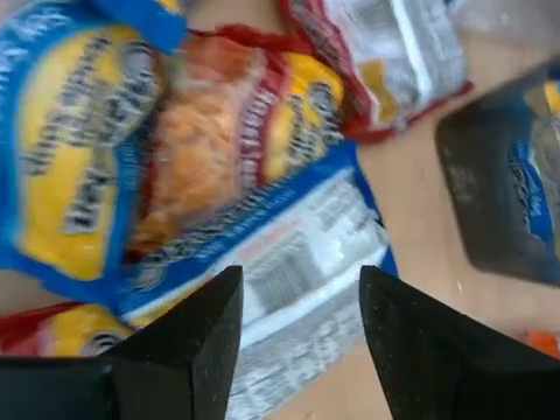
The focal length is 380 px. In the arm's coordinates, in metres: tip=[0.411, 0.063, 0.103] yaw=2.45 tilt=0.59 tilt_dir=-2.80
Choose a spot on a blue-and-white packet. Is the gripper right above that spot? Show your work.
Blue-and-white packet: pixel (273, 286)
Where the gripper would land: (251, 277)
Gap right in the picture: about 0.010 m
Gap up in the picture: about -0.004 m
Picture right, in the arm's axes = (cos(yaw), sin(yaw)) = (cos(2.45), sin(2.45)) = (-0.770, 0.638)
Picture up, in the arm's axes = (-sin(yaw), cos(yaw)) = (-0.638, -0.770)
Move = gap right * picture right + gap up * picture up = 0.010 * (-0.770, 0.638) + (-0.004) * (-0.638, -0.770) = (-0.005, 0.009) m
New position = tip + move = (0.411, 0.063) + (-0.005, 0.009) = (0.406, 0.072) m
Distance to move = sqrt((-0.005)^2 + 0.009^2) = 0.010 m
Lined up (within 0.02 m)? 0.010 < 0.02, so yes
